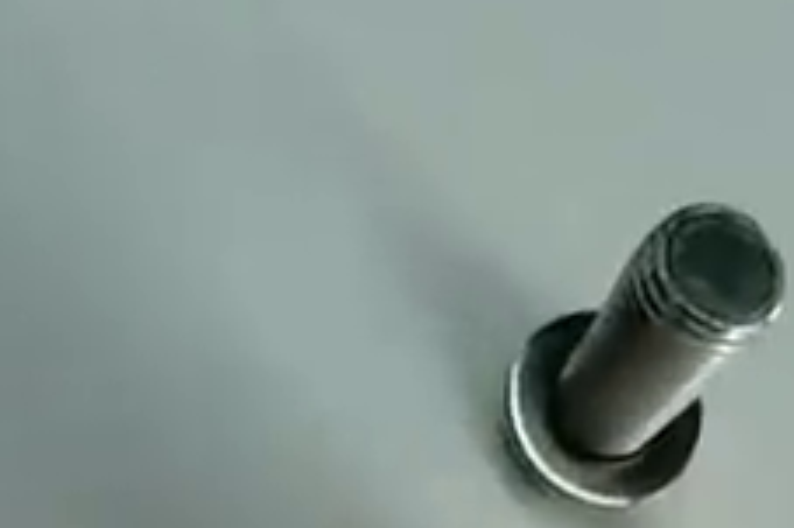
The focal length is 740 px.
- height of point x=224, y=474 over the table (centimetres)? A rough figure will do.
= 0
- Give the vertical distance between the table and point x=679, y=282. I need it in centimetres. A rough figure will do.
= 7
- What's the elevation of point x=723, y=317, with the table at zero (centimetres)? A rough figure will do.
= 7
